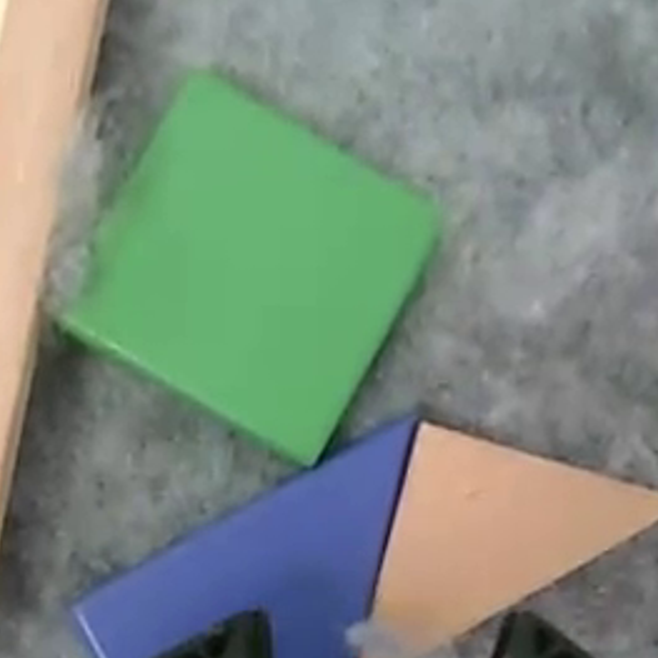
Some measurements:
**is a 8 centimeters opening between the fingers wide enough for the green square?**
yes

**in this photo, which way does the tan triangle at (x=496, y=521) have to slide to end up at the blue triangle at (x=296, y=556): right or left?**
left

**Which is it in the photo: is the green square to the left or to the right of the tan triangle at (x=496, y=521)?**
left

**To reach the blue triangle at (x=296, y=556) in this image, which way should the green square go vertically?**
down

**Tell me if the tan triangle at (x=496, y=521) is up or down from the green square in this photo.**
down

